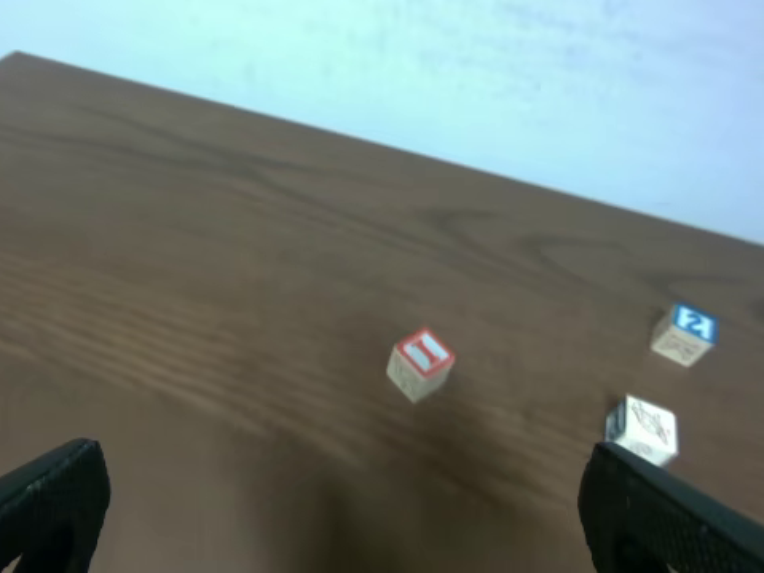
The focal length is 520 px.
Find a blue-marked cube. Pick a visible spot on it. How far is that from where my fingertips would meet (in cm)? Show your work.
Where the fingertips would meet: pixel (334, 469), depth ≈ 9.5 cm
Blue-marked cube: pixel (685, 331), depth ≈ 37.3 cm
Ahead = object depth − fingertip depth = 37.3 − 9.5 = 27.8 cm
Right of the fingertips ≈ 25.2 cm
Down from the fingertips ≈ -0.1 cm
Distance = √(ahead² + right² + down²) = √(27.8² + 25.2² + (-0.1)²) = 37.5 cm
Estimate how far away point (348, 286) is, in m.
0.41
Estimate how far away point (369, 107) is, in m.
0.56
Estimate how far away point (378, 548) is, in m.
0.28
